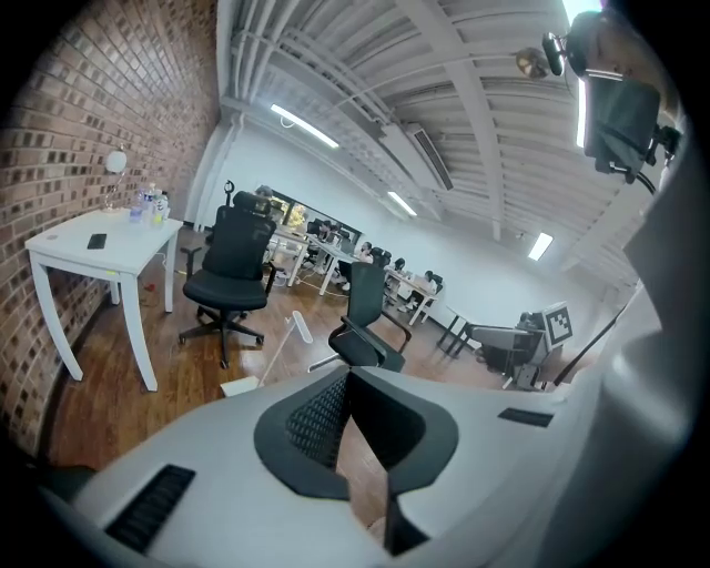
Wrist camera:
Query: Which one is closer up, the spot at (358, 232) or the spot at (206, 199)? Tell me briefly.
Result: the spot at (206, 199)
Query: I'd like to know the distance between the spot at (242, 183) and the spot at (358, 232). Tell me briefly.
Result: That's roughly 3.56 metres.
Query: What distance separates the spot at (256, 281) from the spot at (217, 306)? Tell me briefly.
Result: The distance is about 0.47 metres.
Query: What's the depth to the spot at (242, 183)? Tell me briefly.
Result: Maybe 2.84 metres.
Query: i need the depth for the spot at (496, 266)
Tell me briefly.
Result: Approximately 3.28 metres.
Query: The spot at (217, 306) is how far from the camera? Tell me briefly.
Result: Estimated at 0.78 metres.
